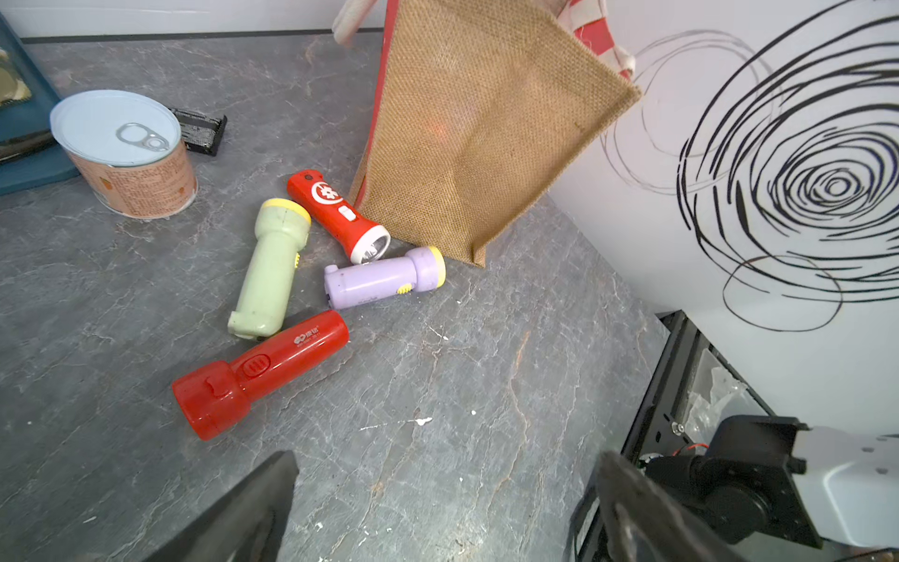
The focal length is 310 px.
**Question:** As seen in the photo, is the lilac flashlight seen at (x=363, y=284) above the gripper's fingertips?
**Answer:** Yes.

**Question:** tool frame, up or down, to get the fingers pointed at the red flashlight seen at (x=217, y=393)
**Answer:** down

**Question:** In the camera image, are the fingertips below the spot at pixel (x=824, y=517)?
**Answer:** No.

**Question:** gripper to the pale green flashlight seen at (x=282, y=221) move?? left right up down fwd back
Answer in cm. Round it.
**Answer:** left: 15; up: 1; forward: 22

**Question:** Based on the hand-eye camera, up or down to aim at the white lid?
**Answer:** up

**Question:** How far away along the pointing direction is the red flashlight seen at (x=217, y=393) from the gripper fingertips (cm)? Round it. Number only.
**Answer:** 10

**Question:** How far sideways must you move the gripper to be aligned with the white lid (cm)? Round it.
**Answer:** left: 26

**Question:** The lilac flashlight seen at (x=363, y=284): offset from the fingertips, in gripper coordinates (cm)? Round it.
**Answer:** left: 8; down: 5; forward: 21

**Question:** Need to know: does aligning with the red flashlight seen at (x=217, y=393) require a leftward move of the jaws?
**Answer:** Yes.

